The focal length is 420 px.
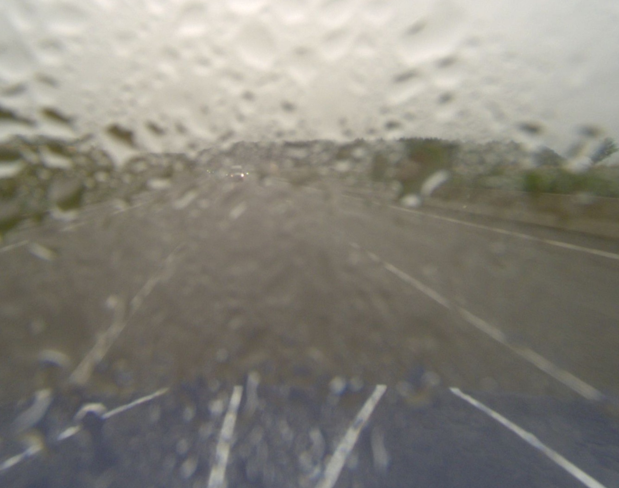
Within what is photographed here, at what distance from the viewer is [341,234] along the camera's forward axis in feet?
36.0

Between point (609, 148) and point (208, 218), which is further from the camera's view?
point (609, 148)

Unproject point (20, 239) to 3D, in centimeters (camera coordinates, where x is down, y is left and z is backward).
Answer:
(-5, 778, -1029)

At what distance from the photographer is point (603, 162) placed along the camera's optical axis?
1506 inches

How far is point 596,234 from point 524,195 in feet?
9.56

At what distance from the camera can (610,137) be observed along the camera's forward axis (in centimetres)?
4165

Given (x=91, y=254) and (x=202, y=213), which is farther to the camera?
(x=202, y=213)

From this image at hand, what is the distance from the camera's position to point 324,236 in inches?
417

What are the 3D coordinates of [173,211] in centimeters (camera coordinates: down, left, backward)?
(-139, 599, -1756)

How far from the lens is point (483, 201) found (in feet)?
44.9

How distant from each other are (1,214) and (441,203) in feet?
59.3

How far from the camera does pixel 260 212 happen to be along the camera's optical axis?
53.7ft

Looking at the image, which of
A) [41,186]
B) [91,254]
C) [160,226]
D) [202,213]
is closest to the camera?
[91,254]

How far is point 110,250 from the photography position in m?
8.88

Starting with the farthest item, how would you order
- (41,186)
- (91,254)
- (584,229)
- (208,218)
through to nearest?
(41,186) > (208,218) > (584,229) > (91,254)

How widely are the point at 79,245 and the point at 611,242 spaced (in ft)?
36.4

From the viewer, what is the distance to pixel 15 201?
19117 mm

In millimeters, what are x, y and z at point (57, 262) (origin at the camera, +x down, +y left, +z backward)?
(403, 4873, -7587)

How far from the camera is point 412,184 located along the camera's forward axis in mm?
19339

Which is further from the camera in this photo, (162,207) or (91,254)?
(162,207)

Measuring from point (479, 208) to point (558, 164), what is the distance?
33.0 meters

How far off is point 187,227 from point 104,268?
527 centimetres

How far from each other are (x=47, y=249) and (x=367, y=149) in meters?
8.75
